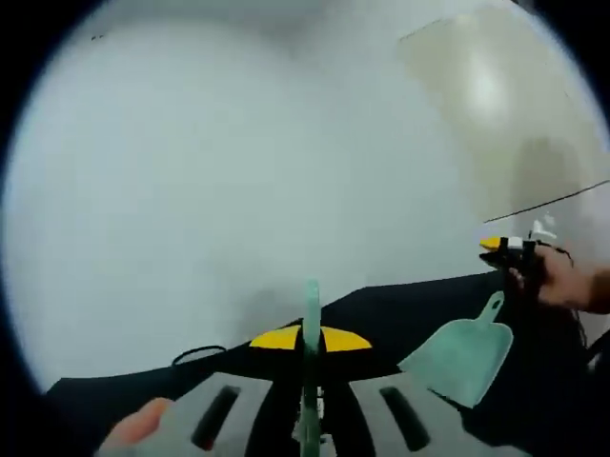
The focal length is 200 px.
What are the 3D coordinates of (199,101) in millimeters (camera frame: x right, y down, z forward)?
(-395, -474, 516)

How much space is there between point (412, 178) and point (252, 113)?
0.62 m

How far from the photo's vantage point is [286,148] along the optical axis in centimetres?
71.1

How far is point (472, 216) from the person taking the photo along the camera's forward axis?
45.4 centimetres

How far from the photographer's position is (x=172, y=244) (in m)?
0.43

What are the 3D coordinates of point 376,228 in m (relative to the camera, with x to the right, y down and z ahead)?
(0.249, -0.022, 0.732)

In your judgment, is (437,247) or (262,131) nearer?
(437,247)

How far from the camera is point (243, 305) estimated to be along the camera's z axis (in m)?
0.52

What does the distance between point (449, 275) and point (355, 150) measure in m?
0.58

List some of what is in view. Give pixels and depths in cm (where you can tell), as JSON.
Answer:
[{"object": "black tabletop", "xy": [400, 305], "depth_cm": 47.6}, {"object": "pale green dustpan", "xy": [462, 357], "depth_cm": 17.9}, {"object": "thin dark cable", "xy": [548, 202]}, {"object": "thin green broom handle", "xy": [312, 309]}]

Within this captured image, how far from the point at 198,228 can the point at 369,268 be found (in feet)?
2.08

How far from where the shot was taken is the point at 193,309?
1.404ft

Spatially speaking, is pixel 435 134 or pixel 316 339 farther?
pixel 435 134

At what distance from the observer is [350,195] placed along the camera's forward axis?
2.625 ft

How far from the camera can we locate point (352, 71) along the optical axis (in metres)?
0.66

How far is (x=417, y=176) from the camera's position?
575 millimetres

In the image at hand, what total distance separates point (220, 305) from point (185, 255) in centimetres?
16.1

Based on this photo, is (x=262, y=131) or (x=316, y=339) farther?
(x=262, y=131)
